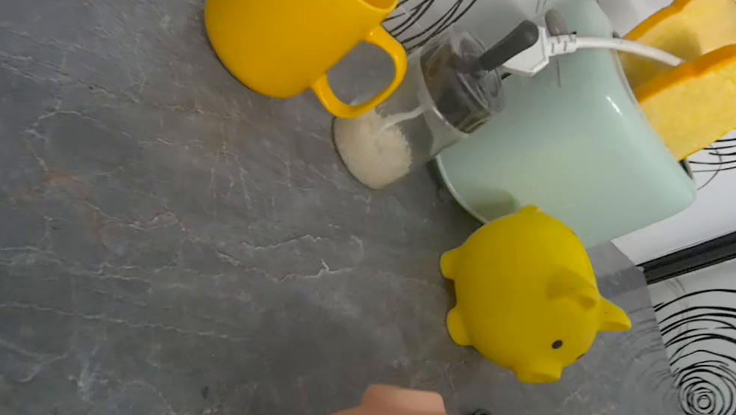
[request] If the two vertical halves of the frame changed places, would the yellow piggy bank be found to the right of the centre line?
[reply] No
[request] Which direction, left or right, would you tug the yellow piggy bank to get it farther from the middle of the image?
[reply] Right
